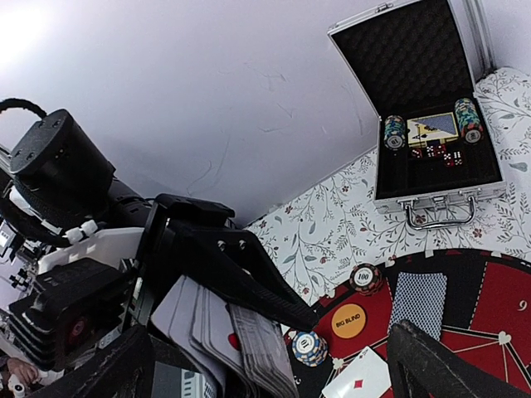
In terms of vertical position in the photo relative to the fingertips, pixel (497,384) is further down.
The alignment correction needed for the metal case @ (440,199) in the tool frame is 24 centimetres right and 6 centimetres down.
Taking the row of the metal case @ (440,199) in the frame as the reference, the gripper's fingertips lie below it.
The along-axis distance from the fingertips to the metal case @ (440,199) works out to 25 centimetres.
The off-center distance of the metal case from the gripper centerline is 24 centimetres right.
